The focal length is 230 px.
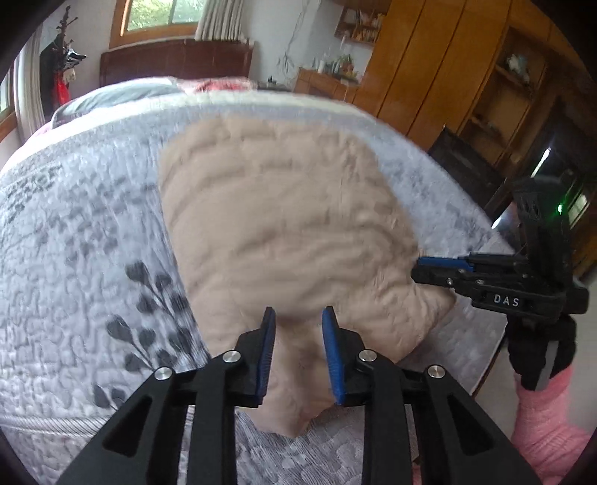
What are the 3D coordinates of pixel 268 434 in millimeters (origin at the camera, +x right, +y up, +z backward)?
(-22, -136, -133)

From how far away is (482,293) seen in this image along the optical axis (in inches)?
5.09

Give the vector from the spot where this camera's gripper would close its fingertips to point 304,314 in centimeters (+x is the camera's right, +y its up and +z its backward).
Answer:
(0.4, -0.3, -1.1)

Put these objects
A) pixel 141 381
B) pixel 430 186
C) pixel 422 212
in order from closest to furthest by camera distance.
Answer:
pixel 141 381 < pixel 422 212 < pixel 430 186

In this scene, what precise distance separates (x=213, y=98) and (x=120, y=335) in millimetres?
663

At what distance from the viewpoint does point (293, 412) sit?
0.343ft

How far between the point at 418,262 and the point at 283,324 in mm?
146

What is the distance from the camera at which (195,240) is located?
16.0cm

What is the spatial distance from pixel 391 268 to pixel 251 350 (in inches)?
5.61

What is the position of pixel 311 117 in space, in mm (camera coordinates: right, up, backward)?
(37, 382, -563)

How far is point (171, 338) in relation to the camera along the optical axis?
15.9 cm

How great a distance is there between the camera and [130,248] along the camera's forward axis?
0.19m

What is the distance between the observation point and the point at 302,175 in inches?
7.87

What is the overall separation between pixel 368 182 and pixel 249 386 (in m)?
0.22

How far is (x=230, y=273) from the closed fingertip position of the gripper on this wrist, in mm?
51

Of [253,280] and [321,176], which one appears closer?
[253,280]

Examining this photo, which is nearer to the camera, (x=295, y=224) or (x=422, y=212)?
(x=295, y=224)

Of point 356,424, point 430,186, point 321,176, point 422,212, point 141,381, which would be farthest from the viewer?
point 430,186

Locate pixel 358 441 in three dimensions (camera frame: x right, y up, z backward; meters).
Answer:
(0.050, -0.158, -0.141)

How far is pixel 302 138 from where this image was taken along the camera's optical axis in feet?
0.76

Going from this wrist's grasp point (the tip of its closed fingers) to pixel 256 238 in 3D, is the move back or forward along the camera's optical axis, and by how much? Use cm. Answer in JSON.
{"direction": "forward", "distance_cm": 2.5}

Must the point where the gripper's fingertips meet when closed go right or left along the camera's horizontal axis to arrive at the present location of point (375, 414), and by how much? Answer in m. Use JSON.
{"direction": "right", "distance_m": 0.022}

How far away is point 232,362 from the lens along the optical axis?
73 mm

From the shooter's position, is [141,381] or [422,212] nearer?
[141,381]

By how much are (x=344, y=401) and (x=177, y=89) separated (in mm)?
1194

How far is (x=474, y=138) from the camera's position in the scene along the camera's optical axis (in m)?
1.14

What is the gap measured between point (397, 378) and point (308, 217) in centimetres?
13.2
